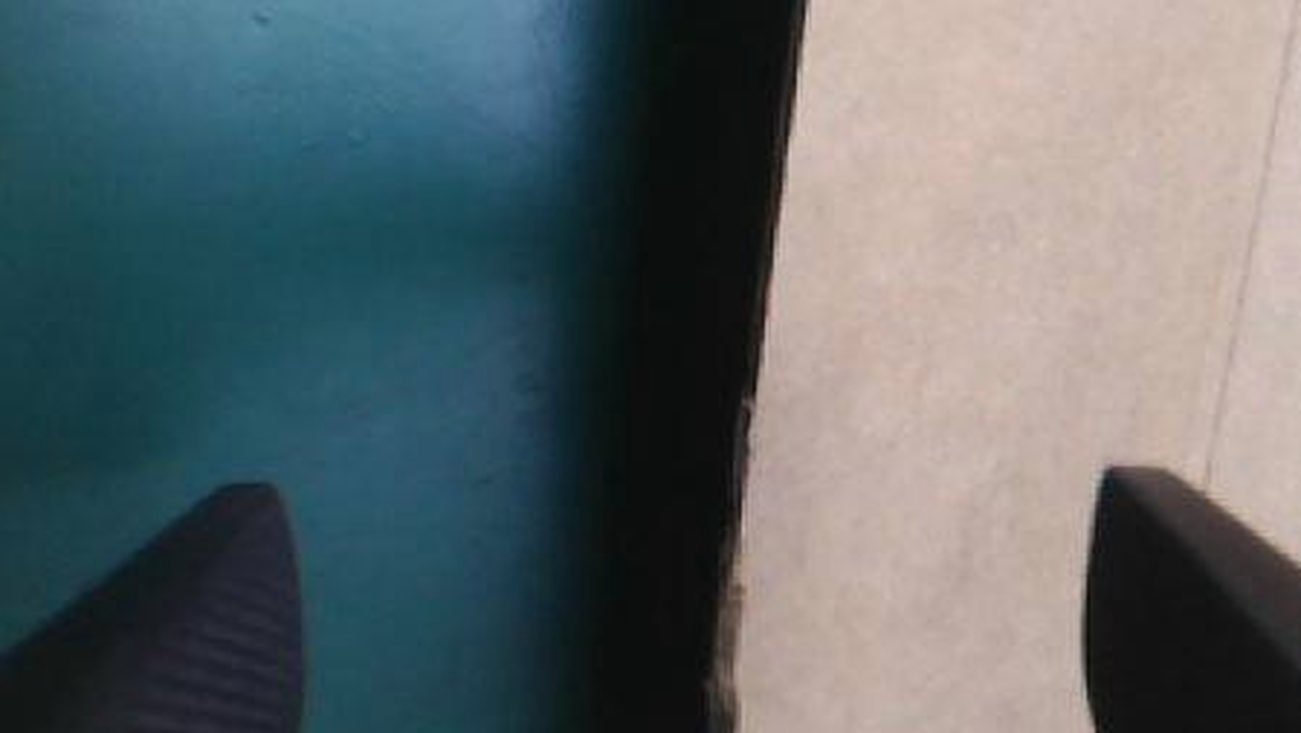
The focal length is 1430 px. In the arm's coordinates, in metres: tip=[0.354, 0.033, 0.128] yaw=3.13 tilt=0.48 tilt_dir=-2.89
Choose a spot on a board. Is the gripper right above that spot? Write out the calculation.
Board: pixel (1073, 160)
Where the gripper would land: (509, 400)
Offset right in the image ≈ 0.071 m
Offset up in the image ≈ 0.021 m
Image right, in the arm's axes = (cos(yaw), sin(yaw)) = (cos(3.13), sin(3.13)) = (-1.000, 0.012)
Image up, in the arm's axes = (-sin(yaw), cos(yaw)) = (-0.012, -1.000)
Move = offset right × image right + offset up × image up = 0.071 × (-1.000, 0.012) + 0.021 × (-0.012, -1.000) = (-0.071, -0.020) m
Goal = tip + move = (0.354, 0.033) + (-0.071, -0.020) = (0.283, 0.013) m
Distance to move = √((-0.071)² + (-0.020)²) = 0.074 m
Lined up (within 0.02 m)? 0.074 ≥ 0.02, so no
